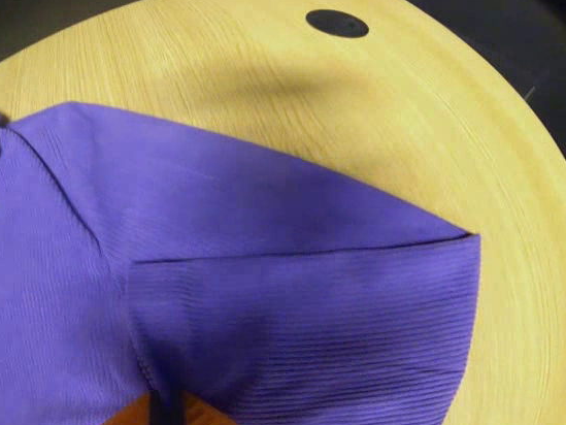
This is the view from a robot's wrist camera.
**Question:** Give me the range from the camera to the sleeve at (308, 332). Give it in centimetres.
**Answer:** Roughly 15.1 cm

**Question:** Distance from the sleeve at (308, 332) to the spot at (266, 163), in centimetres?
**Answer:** Roughly 10.6 cm

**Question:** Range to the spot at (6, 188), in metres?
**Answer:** Roughly 0.177 m

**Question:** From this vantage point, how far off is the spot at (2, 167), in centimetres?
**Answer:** Roughly 18.1 cm

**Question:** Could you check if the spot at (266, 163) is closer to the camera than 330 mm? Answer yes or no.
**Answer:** Yes

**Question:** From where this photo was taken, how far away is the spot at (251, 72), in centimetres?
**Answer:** Roughly 22.8 cm

